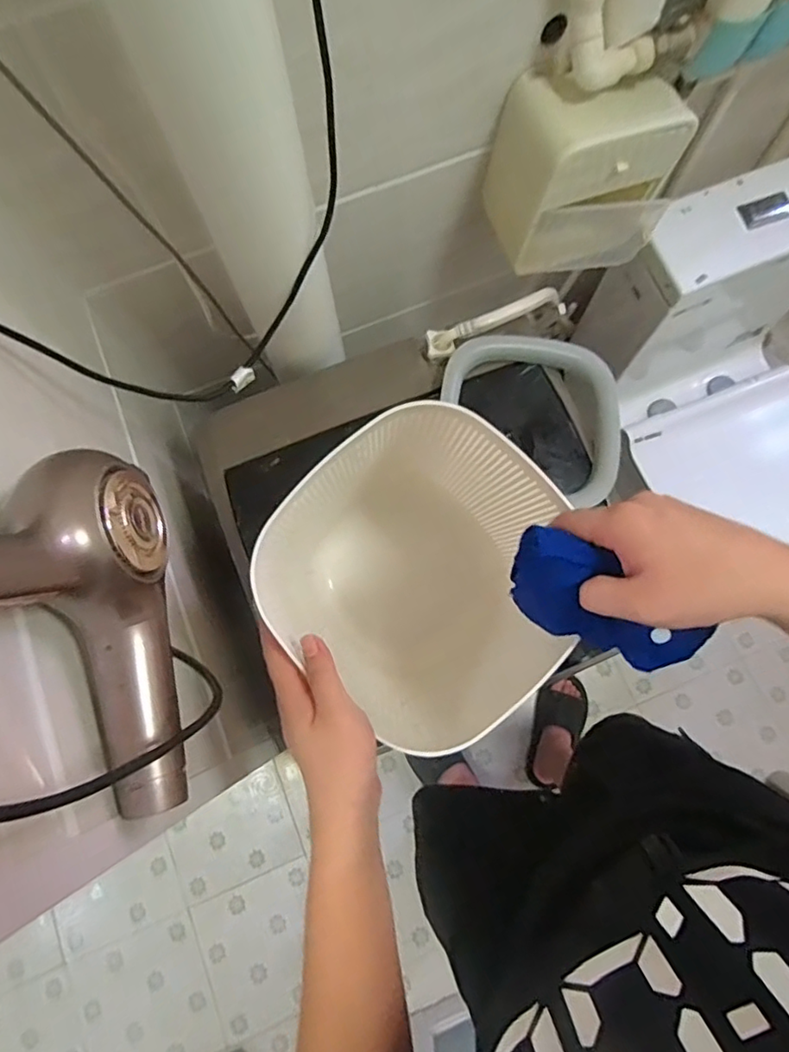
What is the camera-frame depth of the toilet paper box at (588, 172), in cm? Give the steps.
Edge pixels: (491, 141), (692, 140)
Real span across the line of sight ≈ 26.7 cm
Span in the image = sqrt((692 - 491)^2 + (141 - 140)^2) = 201 px
Focal length ≈ 580 px
Depth = focal length * real span / span in the image = 580 * 26.7 / 201 = 77.0 cm
